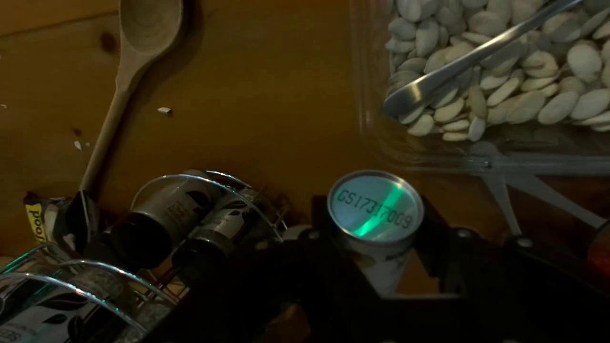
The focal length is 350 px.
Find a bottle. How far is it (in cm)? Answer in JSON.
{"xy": [375, 206], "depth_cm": 14.3}
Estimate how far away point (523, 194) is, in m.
0.249
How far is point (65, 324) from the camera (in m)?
0.173
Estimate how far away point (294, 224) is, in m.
0.335
